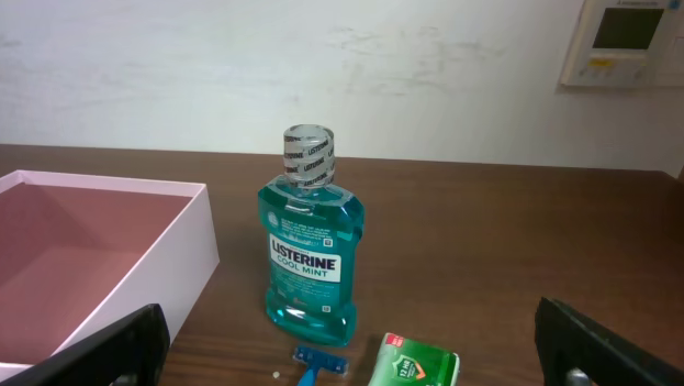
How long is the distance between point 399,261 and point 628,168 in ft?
1.700

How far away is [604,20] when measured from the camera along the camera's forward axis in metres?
0.496

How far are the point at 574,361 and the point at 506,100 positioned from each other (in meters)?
0.571

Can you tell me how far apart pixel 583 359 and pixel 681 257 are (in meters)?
0.477

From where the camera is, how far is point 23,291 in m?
0.327

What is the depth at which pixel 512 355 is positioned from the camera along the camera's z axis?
28.8 centimetres

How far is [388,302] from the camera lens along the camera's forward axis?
334 millimetres

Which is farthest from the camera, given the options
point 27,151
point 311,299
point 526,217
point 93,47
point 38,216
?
point 27,151

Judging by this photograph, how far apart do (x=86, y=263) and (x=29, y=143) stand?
0.439 m

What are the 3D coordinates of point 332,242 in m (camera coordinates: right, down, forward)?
(-0.007, 0.033, 0.237)

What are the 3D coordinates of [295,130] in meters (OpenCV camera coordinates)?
(-0.029, -0.040, 0.226)

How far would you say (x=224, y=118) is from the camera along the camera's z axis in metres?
0.603

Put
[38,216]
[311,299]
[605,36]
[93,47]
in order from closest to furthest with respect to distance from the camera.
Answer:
1. [311,299]
2. [38,216]
3. [605,36]
4. [93,47]

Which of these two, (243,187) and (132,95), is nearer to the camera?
(243,187)

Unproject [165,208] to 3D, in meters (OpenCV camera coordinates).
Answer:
(-0.171, 0.015, 0.343)

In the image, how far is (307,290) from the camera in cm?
26.5

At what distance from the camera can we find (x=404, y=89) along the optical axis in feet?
1.876

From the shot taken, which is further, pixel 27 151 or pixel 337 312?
pixel 27 151

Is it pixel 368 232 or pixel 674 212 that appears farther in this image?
pixel 674 212

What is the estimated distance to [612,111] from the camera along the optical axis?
0.577 metres

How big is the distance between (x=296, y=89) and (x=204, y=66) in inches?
5.91

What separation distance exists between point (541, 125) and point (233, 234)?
0.519 m

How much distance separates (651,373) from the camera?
0.201 ft
